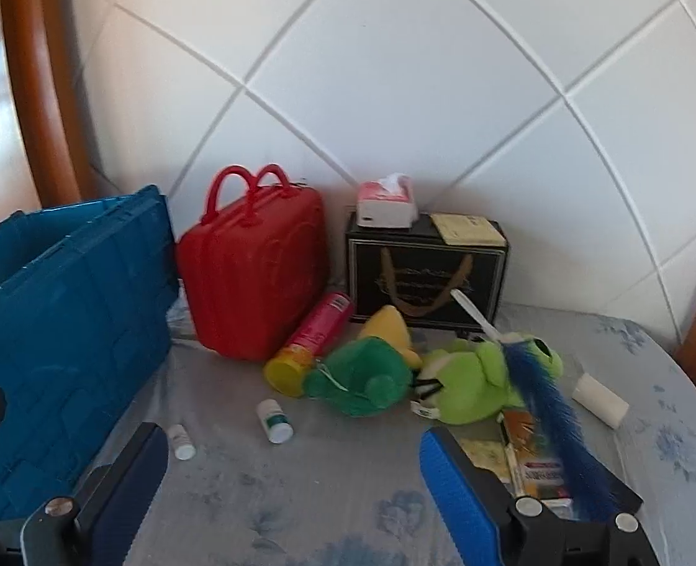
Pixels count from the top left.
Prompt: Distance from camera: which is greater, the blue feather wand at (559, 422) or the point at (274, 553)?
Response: the blue feather wand at (559, 422)

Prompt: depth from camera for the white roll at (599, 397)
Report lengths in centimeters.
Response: 47.5 cm

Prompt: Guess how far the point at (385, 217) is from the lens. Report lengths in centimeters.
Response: 60.8 cm

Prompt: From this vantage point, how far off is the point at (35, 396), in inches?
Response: 11.1 in

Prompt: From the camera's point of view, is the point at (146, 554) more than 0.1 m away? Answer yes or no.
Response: yes

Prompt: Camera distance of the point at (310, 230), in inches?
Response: 25.5 in

